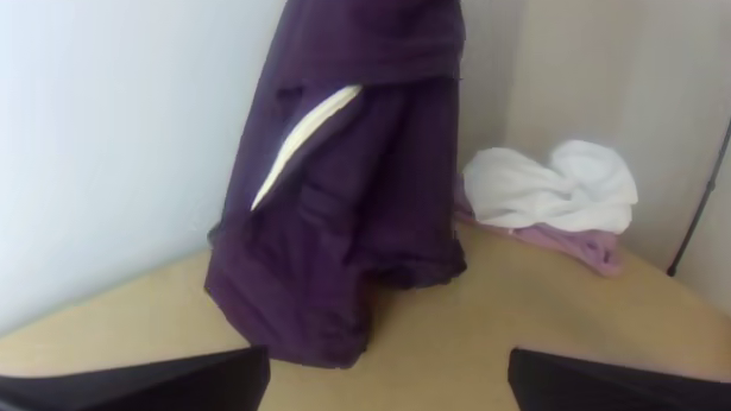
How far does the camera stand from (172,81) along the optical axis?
519mm

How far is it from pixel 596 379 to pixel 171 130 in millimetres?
602

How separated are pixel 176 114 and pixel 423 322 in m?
0.44

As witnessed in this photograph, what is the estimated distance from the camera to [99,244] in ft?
1.73

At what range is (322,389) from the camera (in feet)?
1.18

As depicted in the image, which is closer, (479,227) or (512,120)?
(479,227)

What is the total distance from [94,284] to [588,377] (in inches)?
26.67

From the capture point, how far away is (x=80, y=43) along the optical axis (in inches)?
16.18

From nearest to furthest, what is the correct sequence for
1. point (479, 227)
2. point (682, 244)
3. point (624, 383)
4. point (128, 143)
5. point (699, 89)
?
point (624, 383), point (128, 143), point (479, 227), point (699, 89), point (682, 244)

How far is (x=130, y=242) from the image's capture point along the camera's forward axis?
56.4 cm

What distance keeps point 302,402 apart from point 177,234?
39.0cm

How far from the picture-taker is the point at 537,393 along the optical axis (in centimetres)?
8.4

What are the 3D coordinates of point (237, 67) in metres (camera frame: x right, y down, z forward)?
(-0.192, -0.211, 0.573)

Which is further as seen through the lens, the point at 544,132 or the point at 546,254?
the point at 544,132

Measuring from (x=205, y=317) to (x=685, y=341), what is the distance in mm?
613

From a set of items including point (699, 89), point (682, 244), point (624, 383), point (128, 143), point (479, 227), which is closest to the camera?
point (624, 383)

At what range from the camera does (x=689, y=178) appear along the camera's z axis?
38.54 inches

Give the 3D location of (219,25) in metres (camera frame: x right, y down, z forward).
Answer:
(-0.211, -0.264, 0.527)

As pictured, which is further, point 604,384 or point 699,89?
point 699,89

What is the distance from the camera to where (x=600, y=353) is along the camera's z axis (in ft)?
1.30

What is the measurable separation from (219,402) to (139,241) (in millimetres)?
595

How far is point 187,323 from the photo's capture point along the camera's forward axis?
0.42 m

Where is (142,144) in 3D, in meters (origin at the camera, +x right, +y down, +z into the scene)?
(-0.321, -0.096, 0.525)
